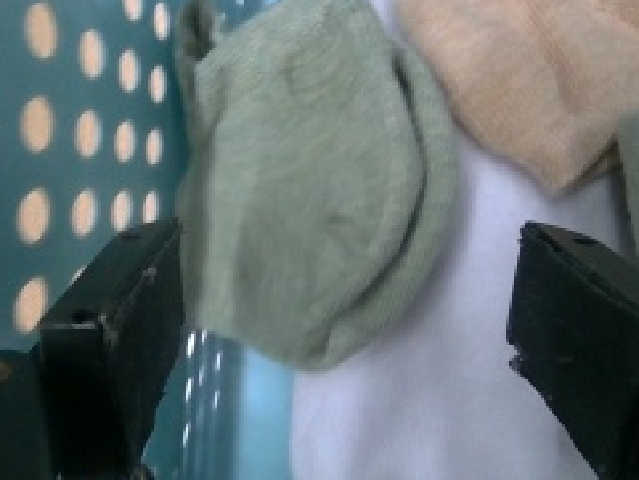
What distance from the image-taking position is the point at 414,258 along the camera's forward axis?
11.6 cm

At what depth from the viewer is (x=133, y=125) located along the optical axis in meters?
0.125

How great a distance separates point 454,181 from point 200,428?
0.100 meters

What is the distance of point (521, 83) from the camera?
0.412 ft

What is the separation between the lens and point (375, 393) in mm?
136

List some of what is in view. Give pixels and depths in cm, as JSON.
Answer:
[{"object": "green sock", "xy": [322, 168], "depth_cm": 12.2}]

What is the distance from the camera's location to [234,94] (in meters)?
0.127

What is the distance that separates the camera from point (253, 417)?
0.529ft

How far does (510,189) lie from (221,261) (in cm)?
6.8

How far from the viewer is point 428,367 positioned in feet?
0.443

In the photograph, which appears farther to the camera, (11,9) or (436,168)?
(436,168)

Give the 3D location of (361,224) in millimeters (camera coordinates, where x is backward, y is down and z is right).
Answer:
(-115, -3, 8)

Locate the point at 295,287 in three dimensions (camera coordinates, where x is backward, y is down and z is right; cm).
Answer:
(-12.5, 1.0, -0.5)

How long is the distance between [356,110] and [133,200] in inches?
2.09

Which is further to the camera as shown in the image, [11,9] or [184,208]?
[184,208]

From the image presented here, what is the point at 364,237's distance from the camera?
11.5 cm

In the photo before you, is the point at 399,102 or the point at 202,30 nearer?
the point at 399,102

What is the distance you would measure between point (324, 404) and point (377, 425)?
14 millimetres
